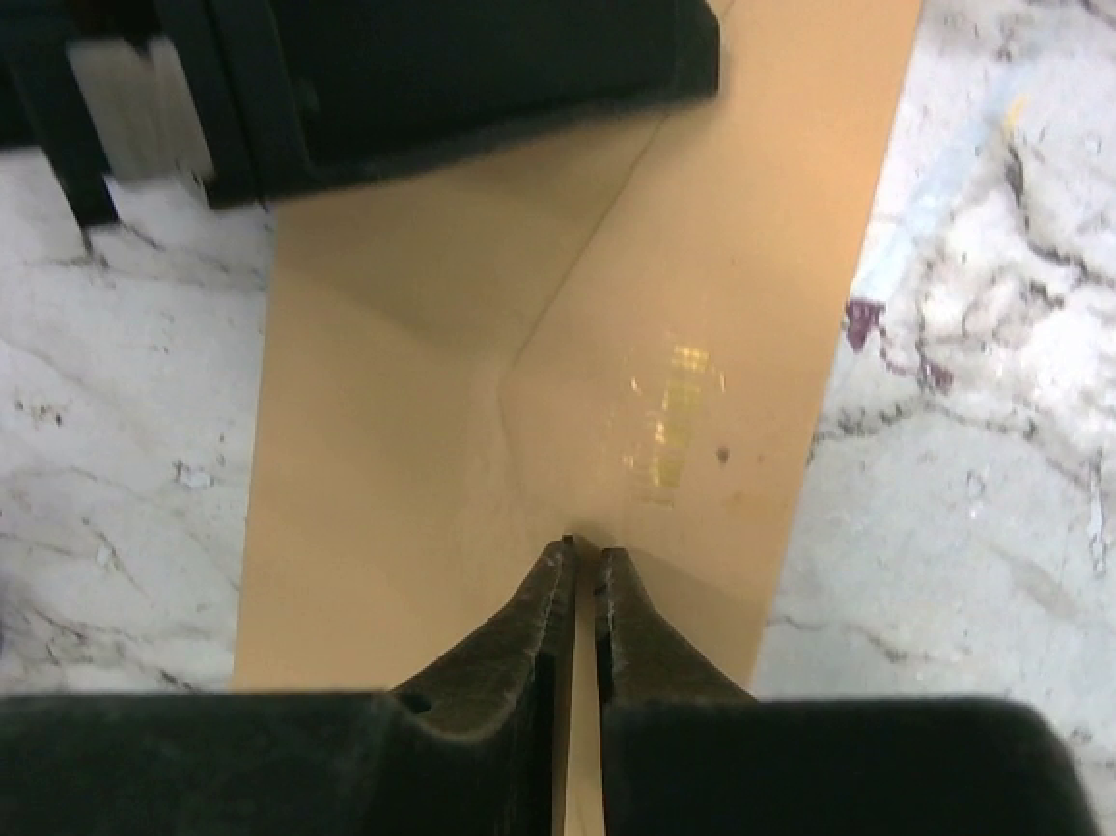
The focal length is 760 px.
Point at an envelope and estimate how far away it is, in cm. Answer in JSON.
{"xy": [568, 333], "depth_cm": 14.5}
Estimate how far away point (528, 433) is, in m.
0.150
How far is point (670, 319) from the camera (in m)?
0.142
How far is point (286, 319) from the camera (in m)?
0.151
